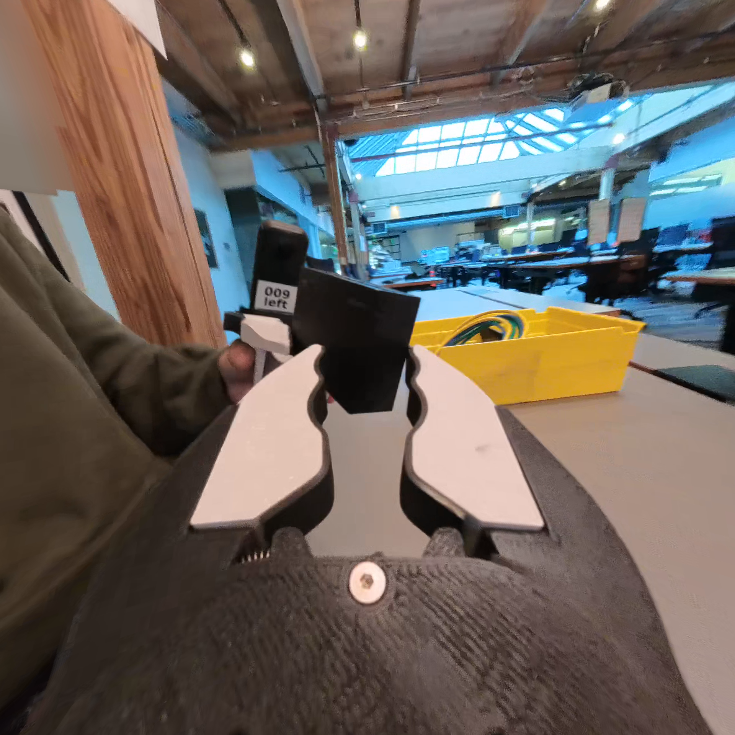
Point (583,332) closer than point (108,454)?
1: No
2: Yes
1: No
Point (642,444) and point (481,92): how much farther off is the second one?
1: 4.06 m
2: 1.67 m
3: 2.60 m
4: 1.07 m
1: 4.06 m
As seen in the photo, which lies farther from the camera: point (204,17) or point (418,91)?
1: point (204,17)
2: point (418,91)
2: point (418,91)
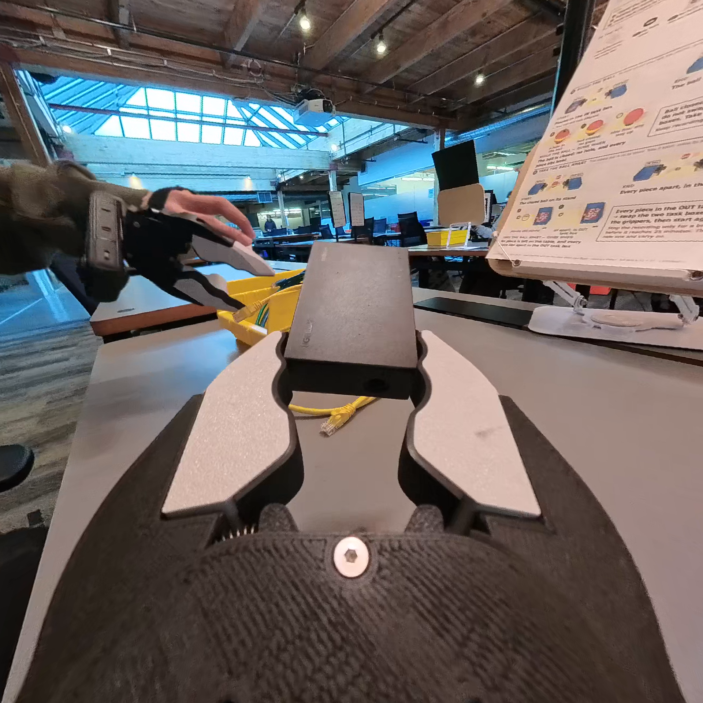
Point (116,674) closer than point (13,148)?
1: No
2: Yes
2: Yes
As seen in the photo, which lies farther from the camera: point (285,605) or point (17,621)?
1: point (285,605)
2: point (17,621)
2: point (17,621)
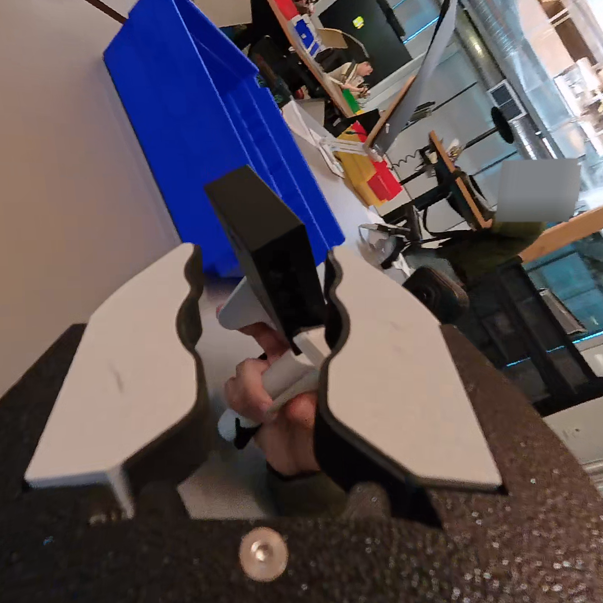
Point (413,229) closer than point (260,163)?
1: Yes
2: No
2: No
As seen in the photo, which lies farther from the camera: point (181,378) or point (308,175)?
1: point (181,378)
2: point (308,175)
2: point (308,175)
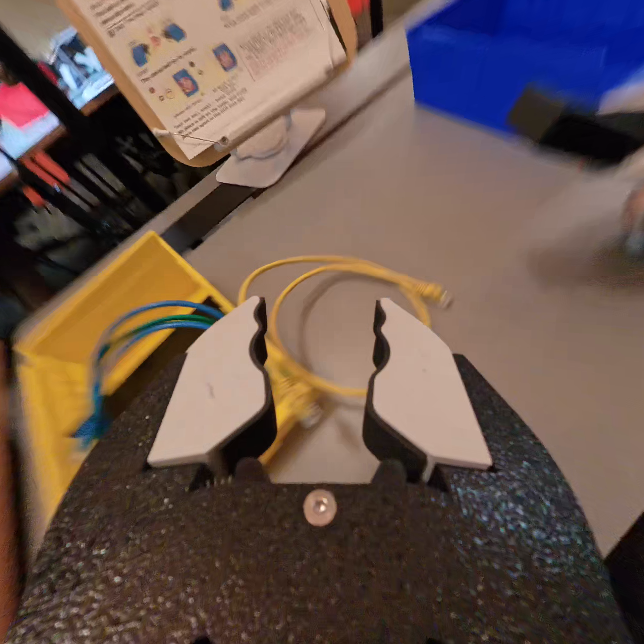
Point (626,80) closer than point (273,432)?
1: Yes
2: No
2: No
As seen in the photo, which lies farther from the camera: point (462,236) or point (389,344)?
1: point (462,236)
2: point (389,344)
1: point (462,236)
